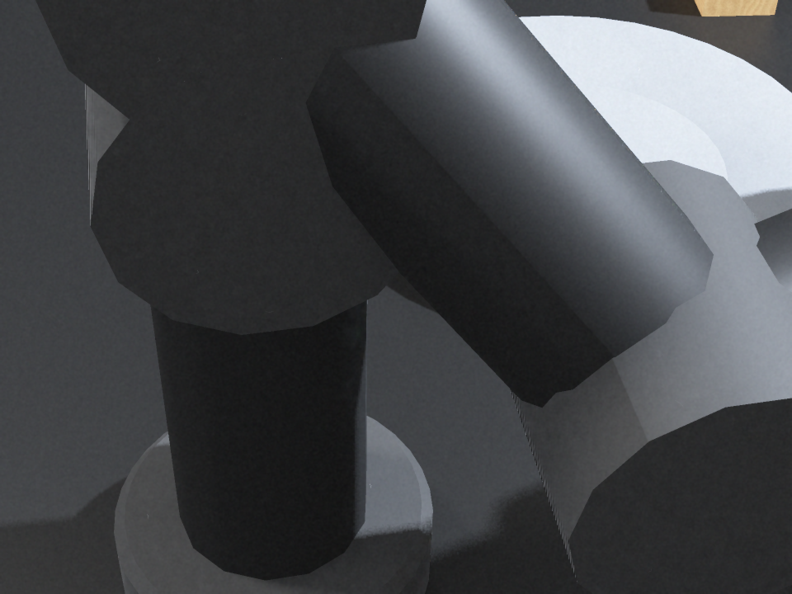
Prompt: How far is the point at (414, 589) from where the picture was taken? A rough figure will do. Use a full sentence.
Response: The distance between the lens and the point at (414, 589) is 458 mm.

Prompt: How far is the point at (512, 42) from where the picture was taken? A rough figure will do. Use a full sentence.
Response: The distance between the lens and the point at (512, 42) is 315 mm.

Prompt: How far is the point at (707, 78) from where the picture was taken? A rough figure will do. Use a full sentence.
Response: The distance between the lens and the point at (707, 78) is 709 mm.

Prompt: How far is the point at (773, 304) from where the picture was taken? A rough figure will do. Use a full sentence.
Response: The distance between the lens and the point at (773, 304) is 335 mm.

